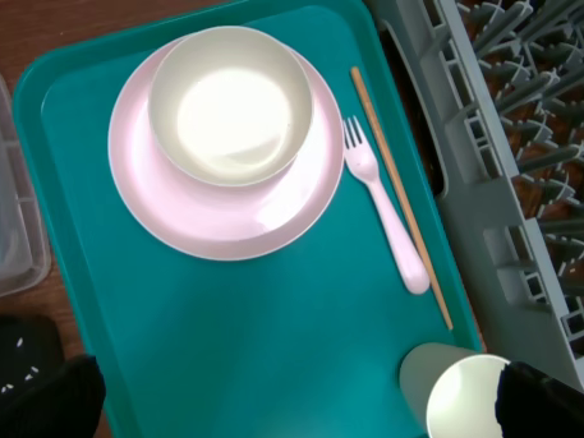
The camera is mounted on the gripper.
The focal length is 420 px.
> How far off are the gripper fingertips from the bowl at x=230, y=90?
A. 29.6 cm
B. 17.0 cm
A. 29.6 cm
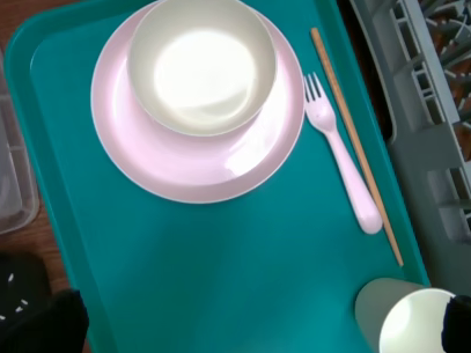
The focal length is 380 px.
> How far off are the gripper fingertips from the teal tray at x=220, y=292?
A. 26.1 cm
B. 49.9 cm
A. 26.1 cm
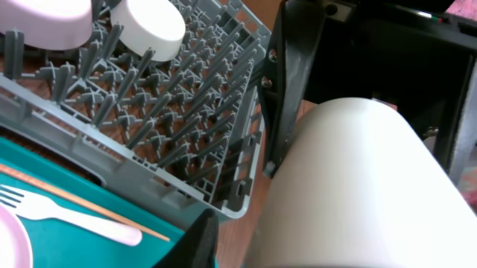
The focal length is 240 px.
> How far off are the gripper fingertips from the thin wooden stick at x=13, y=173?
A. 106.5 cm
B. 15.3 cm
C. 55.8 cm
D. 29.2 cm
D. 29.2 cm
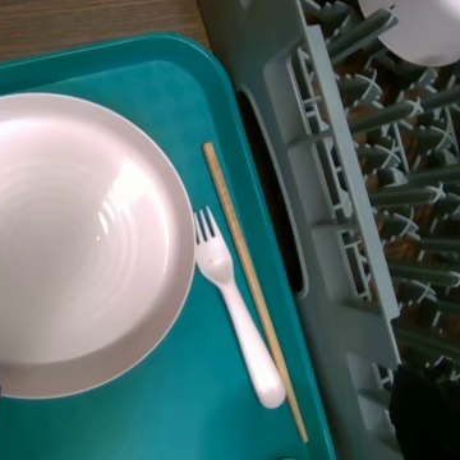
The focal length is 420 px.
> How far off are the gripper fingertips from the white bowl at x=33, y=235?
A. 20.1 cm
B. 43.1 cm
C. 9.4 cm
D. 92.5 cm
A. 20.1 cm
